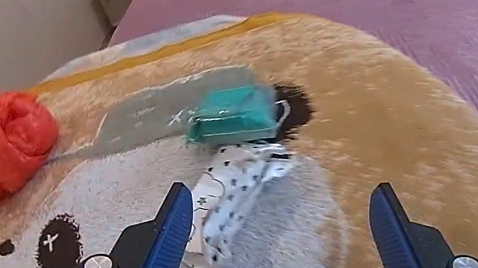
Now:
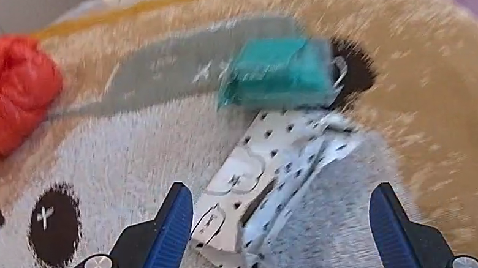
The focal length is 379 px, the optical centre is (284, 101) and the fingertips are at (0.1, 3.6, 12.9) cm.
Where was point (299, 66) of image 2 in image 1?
[249, 108]
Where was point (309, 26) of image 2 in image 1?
[261, 74]
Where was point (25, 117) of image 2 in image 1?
[29, 161]
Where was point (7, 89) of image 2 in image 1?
[13, 137]
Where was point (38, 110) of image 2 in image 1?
[40, 155]
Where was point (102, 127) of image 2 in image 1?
[95, 167]
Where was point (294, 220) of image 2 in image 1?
[248, 227]
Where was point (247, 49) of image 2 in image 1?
[209, 97]
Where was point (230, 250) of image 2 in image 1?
[200, 252]
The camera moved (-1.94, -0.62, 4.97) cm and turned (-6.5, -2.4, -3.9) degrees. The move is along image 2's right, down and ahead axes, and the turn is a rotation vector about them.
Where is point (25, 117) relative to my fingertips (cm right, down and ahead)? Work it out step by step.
Same point in image 1: (29, 161)
Lens distortion: too large to triangulate
Depth ≈ 21.8 cm
Right of the camera ≈ -18.0 cm
Down from the camera ≈ 1.1 cm
Offset = (right, down, depth) − fingertips = (-18.0, 1.1, 21.8) − (0.1, 3.6, 12.9) = (-18.1, -2.5, 8.9) cm
Is that point where the fingertips would close? no
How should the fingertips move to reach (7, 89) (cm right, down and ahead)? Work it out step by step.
Same point in image 1: (13, 137)
Lens distortion: too large to triangulate
Depth ≈ 20.8 cm
Right of the camera ≈ -18.9 cm
Down from the camera ≈ -0.8 cm
Offset = (right, down, depth) − fingertips = (-18.9, -0.8, 20.8) − (0.1, 3.6, 12.9) = (-19.0, -4.4, 7.9) cm
Is that point where the fingertips would close? no
